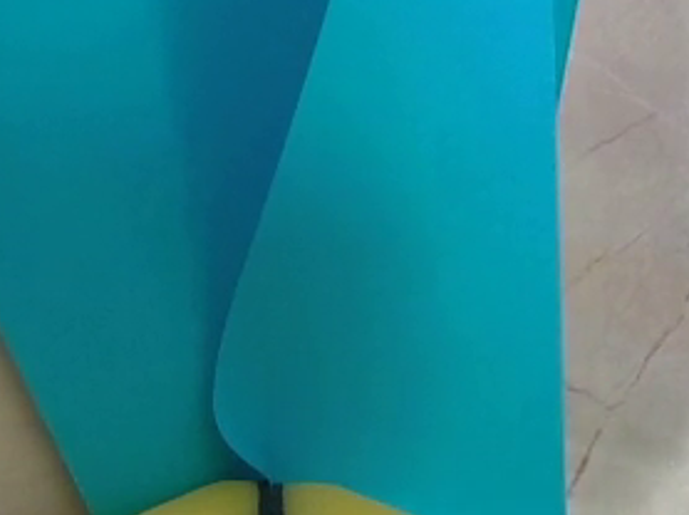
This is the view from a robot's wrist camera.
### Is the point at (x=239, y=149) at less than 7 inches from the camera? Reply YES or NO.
YES.

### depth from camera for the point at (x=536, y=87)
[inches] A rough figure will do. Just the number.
4

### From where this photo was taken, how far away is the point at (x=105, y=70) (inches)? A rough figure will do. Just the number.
3

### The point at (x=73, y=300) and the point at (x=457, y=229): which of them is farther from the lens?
point at (x=457, y=229)

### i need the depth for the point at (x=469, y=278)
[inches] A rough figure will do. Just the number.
4

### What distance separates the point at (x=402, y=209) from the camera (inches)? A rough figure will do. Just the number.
4

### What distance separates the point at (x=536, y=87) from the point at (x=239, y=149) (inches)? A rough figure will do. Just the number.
1

